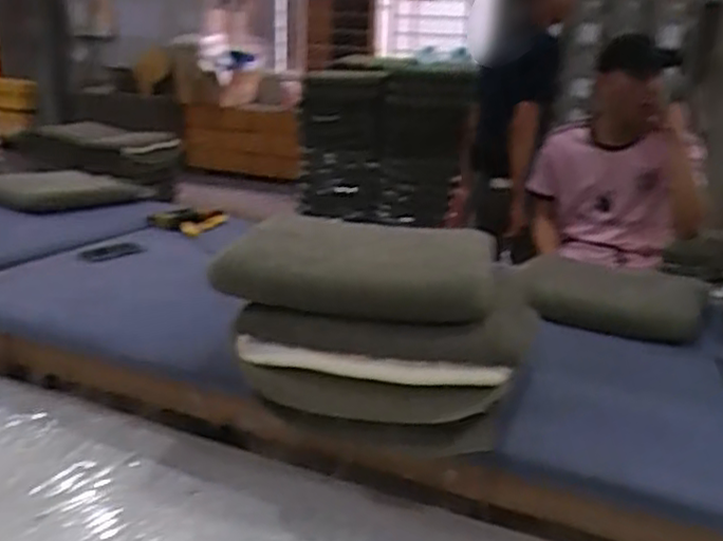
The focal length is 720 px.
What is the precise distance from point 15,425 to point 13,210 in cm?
127.4

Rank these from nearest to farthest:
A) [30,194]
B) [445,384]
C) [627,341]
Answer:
[445,384] → [627,341] → [30,194]

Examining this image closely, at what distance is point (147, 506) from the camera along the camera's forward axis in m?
1.13

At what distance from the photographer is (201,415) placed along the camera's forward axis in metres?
1.37

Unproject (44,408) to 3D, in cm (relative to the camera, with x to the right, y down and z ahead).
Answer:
(-61.3, 26.7, 139.1)

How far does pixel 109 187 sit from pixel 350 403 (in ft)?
5.74

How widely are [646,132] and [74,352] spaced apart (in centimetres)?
158.1

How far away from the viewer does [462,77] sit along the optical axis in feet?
8.56

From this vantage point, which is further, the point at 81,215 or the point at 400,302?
the point at 81,215

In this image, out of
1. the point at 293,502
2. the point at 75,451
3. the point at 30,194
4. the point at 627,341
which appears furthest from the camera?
the point at 30,194

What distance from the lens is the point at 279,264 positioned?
1.13 metres

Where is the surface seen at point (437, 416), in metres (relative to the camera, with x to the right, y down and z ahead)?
(0.107, 0.208, 1.020)

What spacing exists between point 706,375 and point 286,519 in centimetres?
82.1

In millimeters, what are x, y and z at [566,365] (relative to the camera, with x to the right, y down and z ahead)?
(392, 181, 1375)

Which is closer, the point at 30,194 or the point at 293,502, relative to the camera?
the point at 293,502

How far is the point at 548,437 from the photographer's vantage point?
3.598 feet

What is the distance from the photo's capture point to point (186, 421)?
138.0 centimetres

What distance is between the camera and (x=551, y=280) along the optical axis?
5.142 ft

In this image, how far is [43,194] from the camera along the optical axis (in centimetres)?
237.8

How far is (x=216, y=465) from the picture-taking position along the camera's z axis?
1248 millimetres

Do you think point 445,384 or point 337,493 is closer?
point 445,384

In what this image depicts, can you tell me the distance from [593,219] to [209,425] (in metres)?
1.38

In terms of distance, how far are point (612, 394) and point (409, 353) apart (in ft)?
1.52
